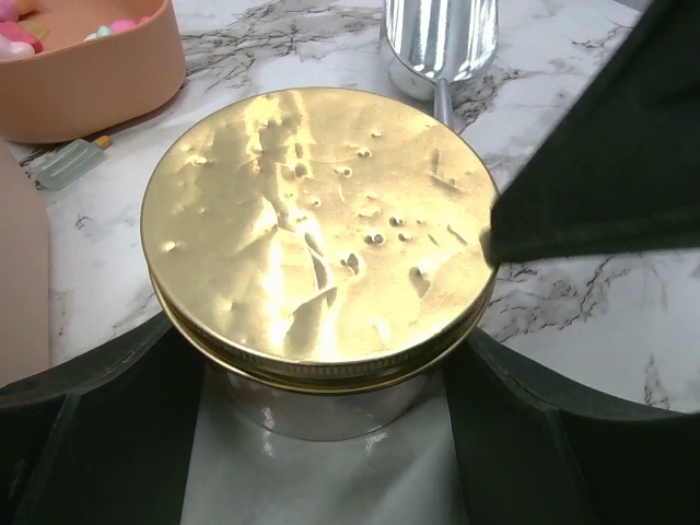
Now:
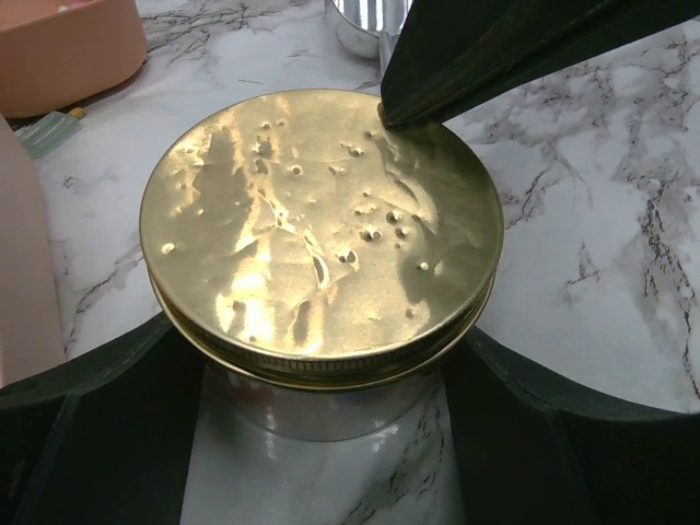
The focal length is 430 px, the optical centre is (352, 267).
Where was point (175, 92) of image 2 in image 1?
hidden
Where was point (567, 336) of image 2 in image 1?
hidden
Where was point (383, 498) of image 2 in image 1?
out of view
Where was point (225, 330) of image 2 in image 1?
moved
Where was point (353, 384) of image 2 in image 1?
on the gripper
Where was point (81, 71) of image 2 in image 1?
[111, 99]
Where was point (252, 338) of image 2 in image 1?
moved
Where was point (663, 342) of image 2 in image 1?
out of view
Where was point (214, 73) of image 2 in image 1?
hidden
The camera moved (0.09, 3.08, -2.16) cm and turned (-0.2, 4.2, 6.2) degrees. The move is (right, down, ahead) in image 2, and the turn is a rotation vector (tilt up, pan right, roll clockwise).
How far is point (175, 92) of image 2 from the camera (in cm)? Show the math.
Match in image 1: hidden, so can't triangulate
Depth by eye ≈ 22.7 cm
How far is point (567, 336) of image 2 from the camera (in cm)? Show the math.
Match in image 1: hidden, so can't triangulate
Depth by eye ≈ 15.6 cm
